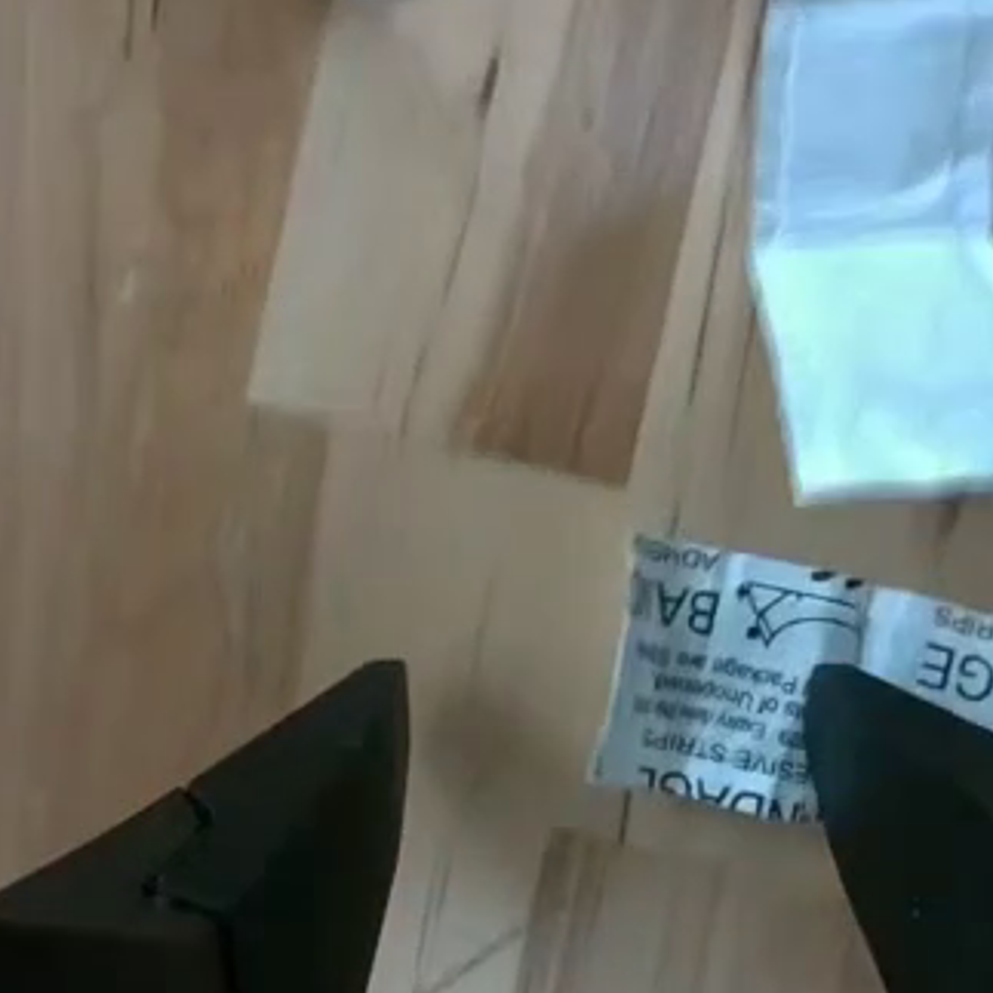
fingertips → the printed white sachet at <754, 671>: 0.7 inches
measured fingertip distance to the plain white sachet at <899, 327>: 2.1 inches
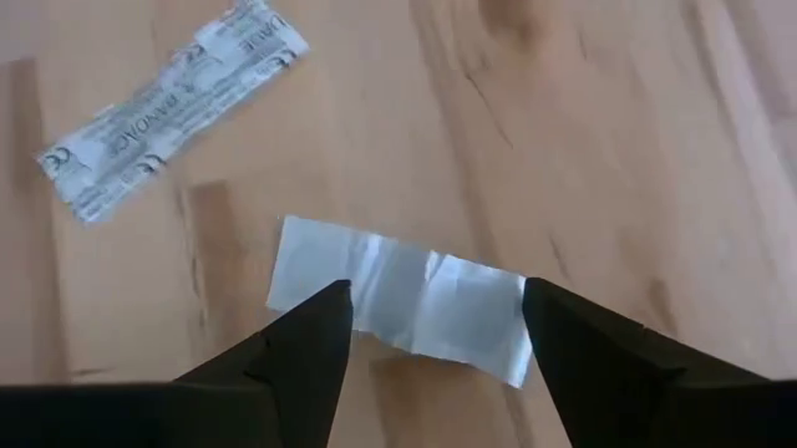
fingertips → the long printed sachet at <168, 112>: 4.1 inches
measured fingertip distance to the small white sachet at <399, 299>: 0.6 inches
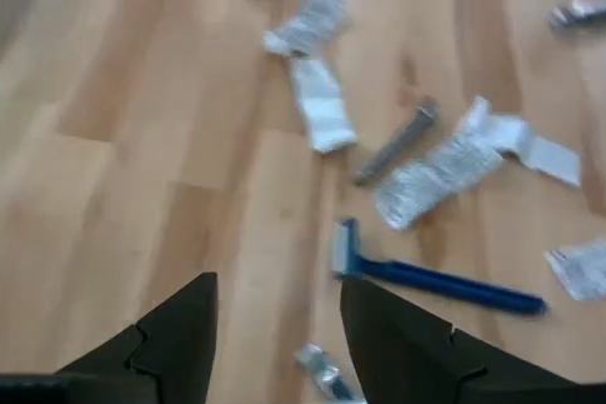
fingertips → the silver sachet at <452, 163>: 7.7 inches
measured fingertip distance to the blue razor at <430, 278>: 5.4 inches
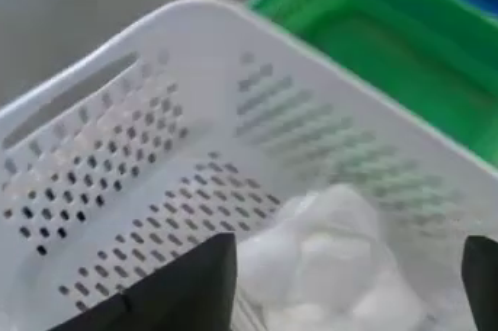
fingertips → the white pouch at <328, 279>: 2.4 inches
